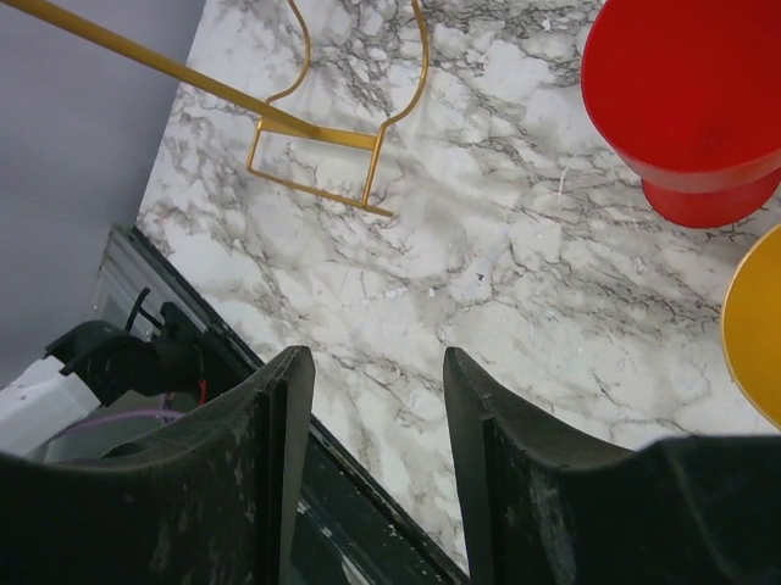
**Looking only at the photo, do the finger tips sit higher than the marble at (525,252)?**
no

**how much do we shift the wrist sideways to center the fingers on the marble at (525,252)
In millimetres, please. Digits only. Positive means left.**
-106

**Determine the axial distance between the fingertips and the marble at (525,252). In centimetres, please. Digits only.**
17.7

